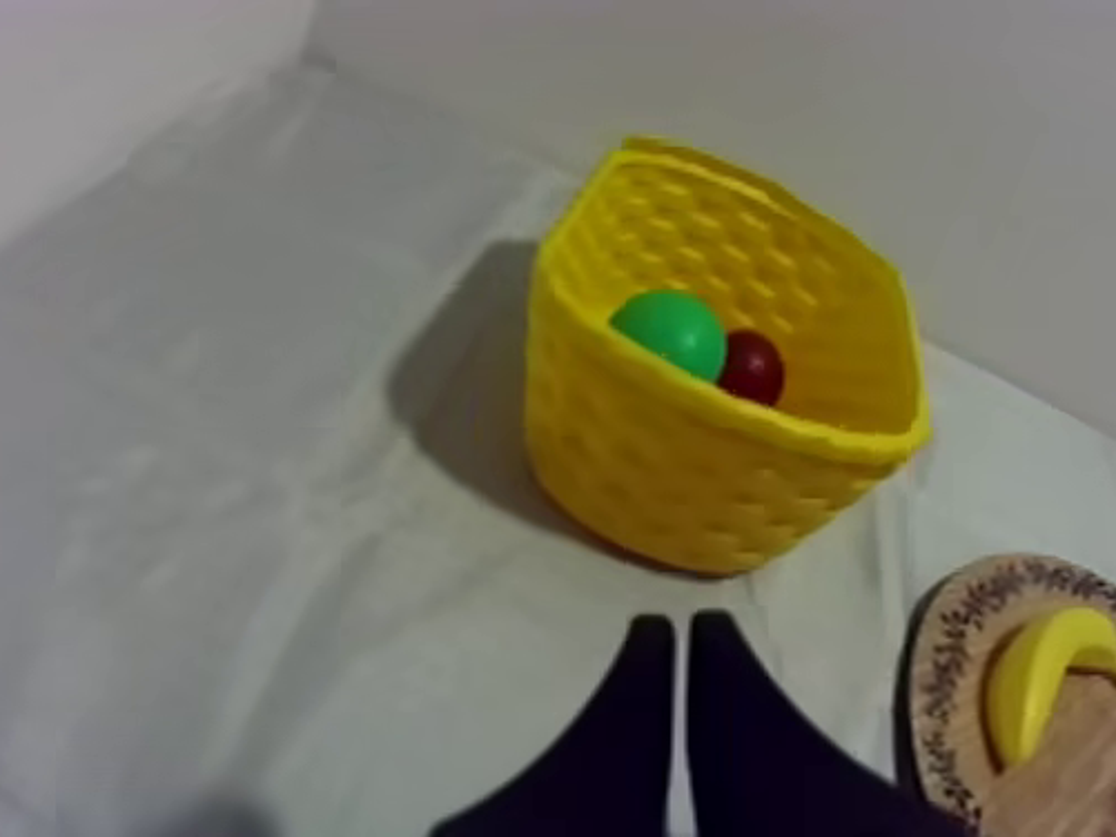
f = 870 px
Prompt: Viewed upside down, would the green fruit at pixel column 664, row 317 look lower in the photo than the banana?
Response: Yes.

Prompt: Suppose an object were set at the exact midpoint of the banana and the green fruit at pixel column 664, row 317. Would it show up left of the banana in the image?
Response: Yes.

Prompt: To carry something from the green fruit at pixel column 664, row 317 over to the banana, which direction in the camera image does the arm travel, left or right?
Response: Right.

